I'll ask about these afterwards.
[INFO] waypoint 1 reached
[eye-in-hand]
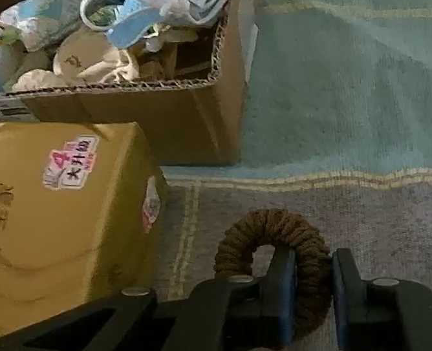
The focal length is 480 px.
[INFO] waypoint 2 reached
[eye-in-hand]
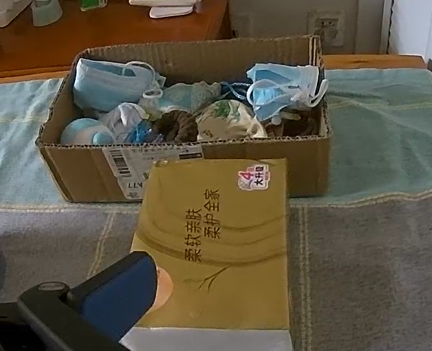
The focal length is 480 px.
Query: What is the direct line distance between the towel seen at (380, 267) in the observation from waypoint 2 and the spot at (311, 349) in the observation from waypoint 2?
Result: 7.6 cm
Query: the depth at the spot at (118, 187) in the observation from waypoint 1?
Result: 17.6 cm
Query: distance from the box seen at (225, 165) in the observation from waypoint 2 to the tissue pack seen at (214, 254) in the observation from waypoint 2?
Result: 7.5 cm
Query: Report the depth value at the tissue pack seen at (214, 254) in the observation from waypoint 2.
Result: 27.3 cm
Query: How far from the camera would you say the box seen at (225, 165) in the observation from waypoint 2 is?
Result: 32.7 cm
